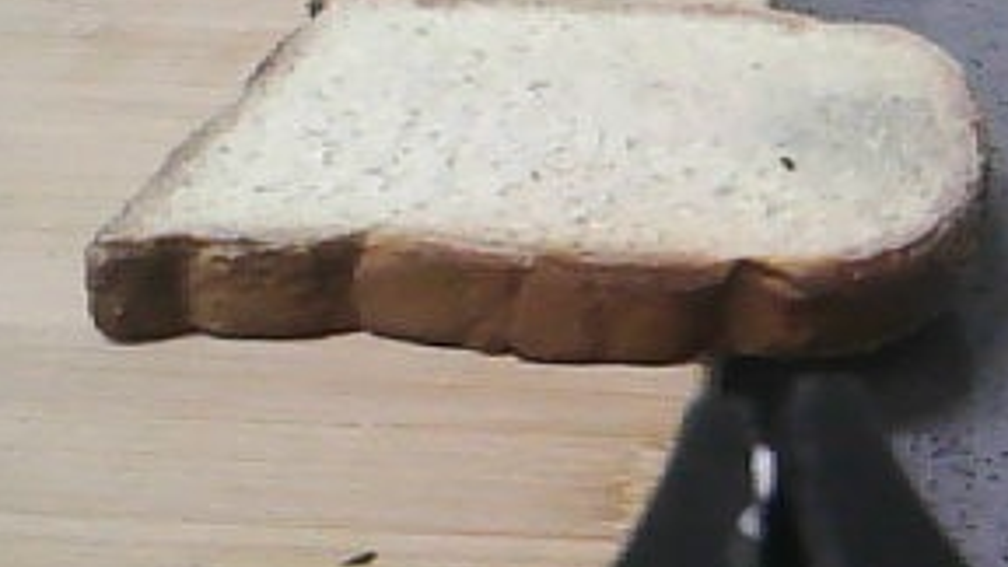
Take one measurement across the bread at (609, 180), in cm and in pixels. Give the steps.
Actual size: about 13.7 cm
Edges: (166, 162), (977, 196)
Apparent size = sqrt((977 - 166)^2 + (196 - 162)^2) = 812 px
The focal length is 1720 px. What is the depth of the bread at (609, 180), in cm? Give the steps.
Distance = focal length * actual size / apparent size = 1720 * 13.7 / 812 = 29.0 cm
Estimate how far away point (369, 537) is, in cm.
23.1
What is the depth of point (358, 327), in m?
0.276
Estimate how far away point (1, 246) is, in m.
0.300
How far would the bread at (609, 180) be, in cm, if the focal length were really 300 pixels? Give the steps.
Distance = focal length * actual size / apparent size = 300 * 13.7 / 812 = 5.1 cm
